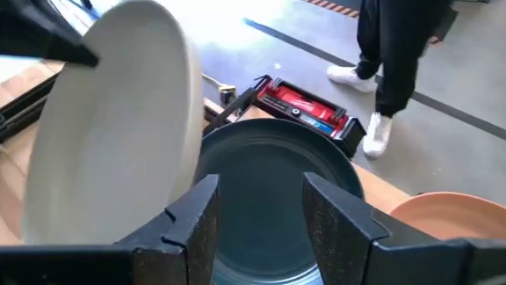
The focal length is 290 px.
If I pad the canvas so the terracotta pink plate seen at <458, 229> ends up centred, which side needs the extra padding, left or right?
right
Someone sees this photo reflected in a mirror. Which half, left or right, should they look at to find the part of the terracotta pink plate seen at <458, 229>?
left
